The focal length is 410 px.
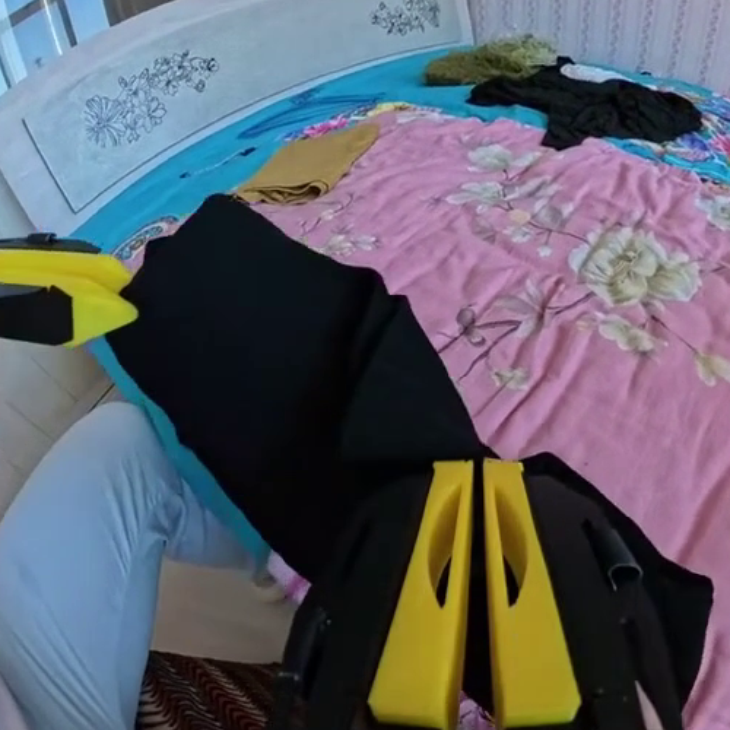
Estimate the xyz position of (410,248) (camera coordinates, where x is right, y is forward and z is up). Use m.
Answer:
(0.057, 0.564, 0.160)

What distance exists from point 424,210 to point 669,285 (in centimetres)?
37.4

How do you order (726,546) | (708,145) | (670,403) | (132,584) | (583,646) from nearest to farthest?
(583,646) < (726,546) < (670,403) < (132,584) < (708,145)

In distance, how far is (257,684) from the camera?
51.8cm

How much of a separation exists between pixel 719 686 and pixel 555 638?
0.928 ft

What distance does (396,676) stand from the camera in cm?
5.4

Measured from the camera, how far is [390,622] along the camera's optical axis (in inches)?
2.53

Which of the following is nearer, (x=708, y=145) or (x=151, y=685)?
(x=151, y=685)

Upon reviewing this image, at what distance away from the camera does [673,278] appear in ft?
1.388

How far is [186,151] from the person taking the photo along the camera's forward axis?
1.235 metres

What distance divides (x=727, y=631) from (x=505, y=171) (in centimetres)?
74.6

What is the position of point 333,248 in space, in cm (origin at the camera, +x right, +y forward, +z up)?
(-4.9, 59.3, 16.5)

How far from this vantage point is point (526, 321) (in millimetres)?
424

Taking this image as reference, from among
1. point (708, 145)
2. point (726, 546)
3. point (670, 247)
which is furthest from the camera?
point (708, 145)

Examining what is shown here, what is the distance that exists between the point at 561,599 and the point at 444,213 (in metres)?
0.627

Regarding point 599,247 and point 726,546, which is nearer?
point 726,546

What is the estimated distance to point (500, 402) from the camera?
1.198ft

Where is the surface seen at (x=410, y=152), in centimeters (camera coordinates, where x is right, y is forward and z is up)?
(7.0, 79.0, 42.9)

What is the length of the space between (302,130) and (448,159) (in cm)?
59.4

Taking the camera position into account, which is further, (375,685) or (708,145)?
(708,145)

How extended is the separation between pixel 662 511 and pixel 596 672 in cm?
28.8

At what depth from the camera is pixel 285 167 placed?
2.857ft

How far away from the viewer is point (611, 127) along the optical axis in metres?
0.773
